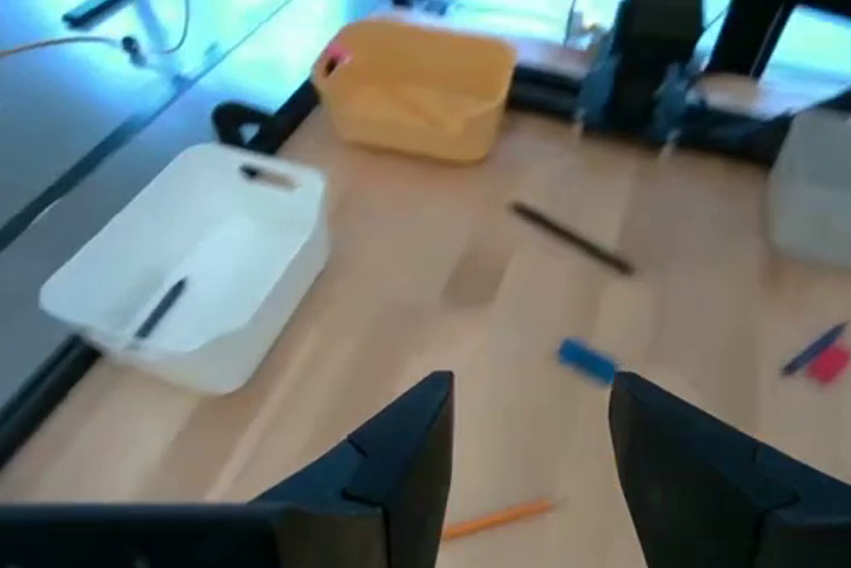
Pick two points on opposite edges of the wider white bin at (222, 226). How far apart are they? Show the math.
True size ≈ 15.6 cm
Edges: (127, 206), (290, 315)
Size in the image = √((290 − 127)² + (315 − 206)²) = 196 px
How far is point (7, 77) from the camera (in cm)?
203.8
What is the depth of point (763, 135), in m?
0.612
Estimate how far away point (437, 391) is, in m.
0.096
